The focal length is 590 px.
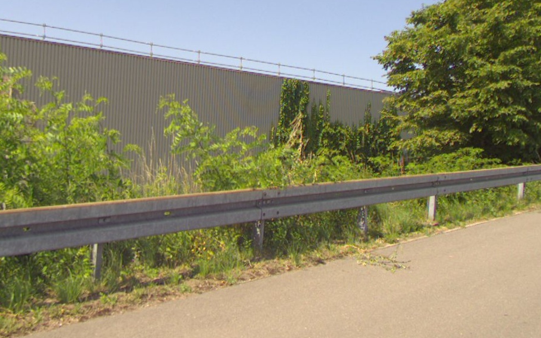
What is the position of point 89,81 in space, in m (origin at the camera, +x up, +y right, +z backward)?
(4.02, -8.66, -27.41)

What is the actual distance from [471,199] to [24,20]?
21.2m

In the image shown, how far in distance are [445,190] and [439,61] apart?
11.7 meters

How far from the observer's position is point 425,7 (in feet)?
68.1

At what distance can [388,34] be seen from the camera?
22.0 m

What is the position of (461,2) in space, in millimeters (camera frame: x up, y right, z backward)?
(5155, 5974, -20173)

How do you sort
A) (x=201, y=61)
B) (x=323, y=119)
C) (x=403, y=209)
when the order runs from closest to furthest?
(x=403, y=209) → (x=201, y=61) → (x=323, y=119)

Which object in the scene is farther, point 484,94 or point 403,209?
point 484,94

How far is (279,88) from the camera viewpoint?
3655 centimetres

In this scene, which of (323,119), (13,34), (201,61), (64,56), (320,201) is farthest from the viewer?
(323,119)

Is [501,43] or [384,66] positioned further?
[384,66]

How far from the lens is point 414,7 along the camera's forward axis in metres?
20.5

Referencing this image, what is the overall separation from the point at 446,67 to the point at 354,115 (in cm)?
2197

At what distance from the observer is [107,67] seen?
92.1 ft

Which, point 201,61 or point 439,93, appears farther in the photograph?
point 201,61

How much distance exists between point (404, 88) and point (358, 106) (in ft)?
66.1

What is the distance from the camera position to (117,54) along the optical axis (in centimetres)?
2845

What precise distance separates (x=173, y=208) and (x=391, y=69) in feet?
58.3

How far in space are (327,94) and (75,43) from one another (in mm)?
18077

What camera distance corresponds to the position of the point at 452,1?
66.3 ft

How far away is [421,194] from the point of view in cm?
864

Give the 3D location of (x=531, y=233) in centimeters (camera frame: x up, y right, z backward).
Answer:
(-81, 344, -889)

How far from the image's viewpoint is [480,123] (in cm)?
1877
